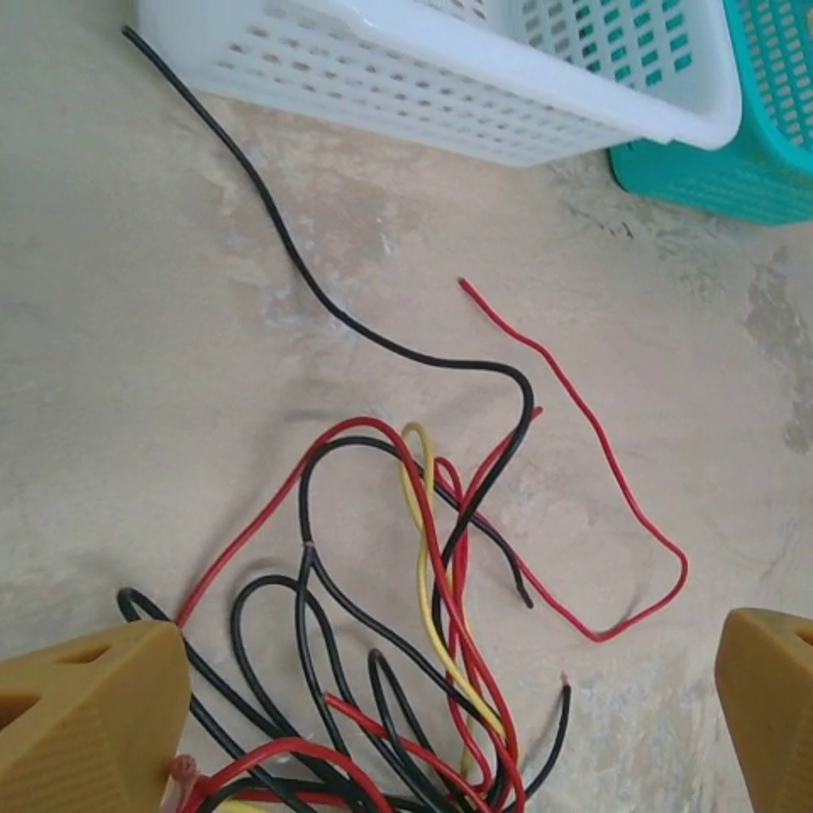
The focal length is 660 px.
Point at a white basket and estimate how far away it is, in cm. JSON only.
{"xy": [520, 83], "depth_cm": 20.5}
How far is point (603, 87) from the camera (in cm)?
22.7
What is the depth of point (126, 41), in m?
0.24
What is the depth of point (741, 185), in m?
0.38
